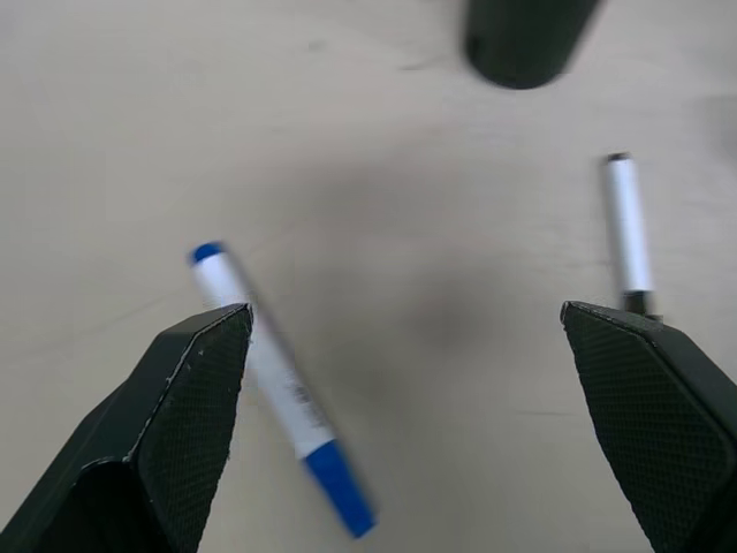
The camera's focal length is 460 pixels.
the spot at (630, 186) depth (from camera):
8.4 in
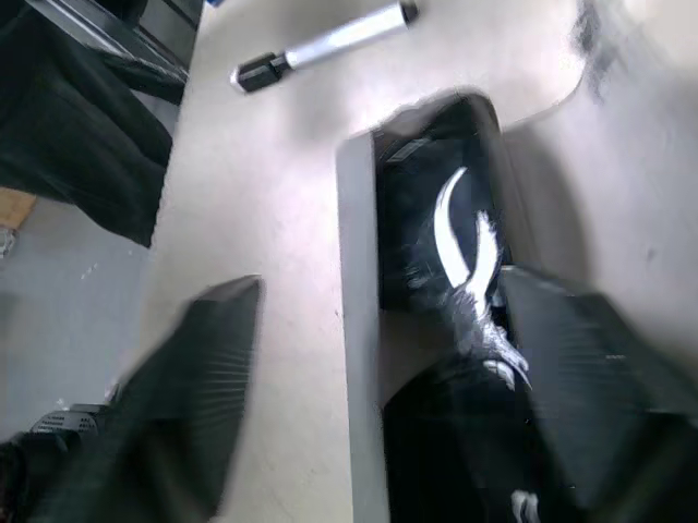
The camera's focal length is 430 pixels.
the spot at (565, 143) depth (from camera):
5.7 in
